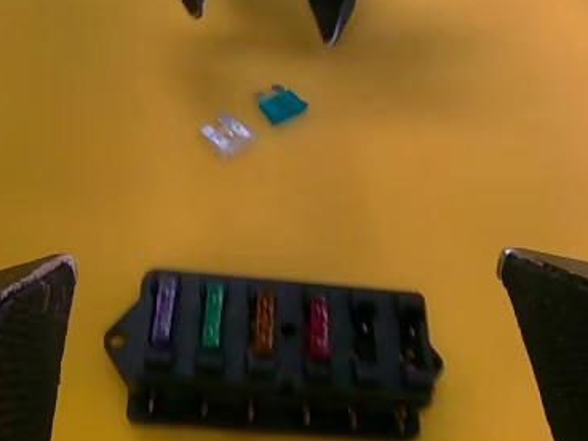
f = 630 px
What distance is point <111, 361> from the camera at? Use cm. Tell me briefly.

About 19.4 cm from the camera.

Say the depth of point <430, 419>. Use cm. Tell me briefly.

20.7 cm from the camera.

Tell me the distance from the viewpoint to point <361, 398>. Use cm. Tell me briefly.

Roughly 18.9 cm from the viewpoint.

